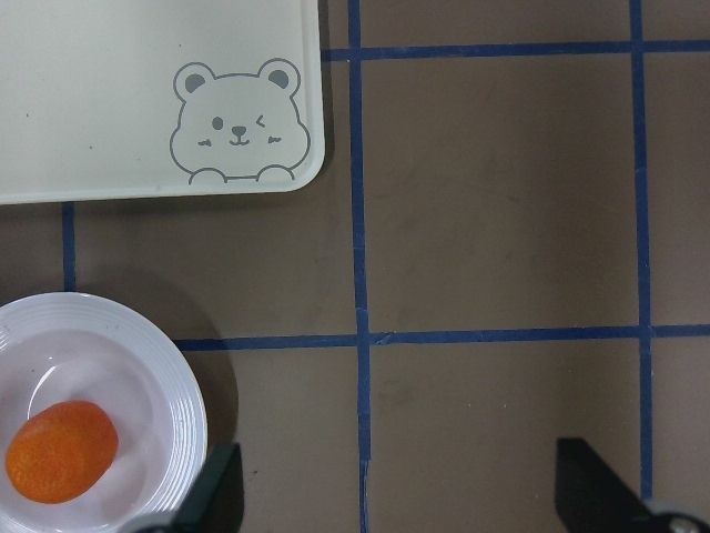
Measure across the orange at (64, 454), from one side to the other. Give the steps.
Real size ~ 6.8 cm
Opposite edges: (29, 420), (94, 484)
Apparent size = sqrt((94 - 29)**2 + (484 - 420)**2) = 91 px
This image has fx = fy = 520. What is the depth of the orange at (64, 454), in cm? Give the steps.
Distance from the camera = focal length * real size / apparent size = 520 * 6.8 / 91 = 38.9 cm
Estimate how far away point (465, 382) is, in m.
0.44
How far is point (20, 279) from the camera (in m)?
0.44
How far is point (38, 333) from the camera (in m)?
0.41
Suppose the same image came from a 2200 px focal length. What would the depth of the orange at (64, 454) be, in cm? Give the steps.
Distance from the camera = focal length * real size / apparent size = 2200 * 6.8 / 91 = 164.4 cm
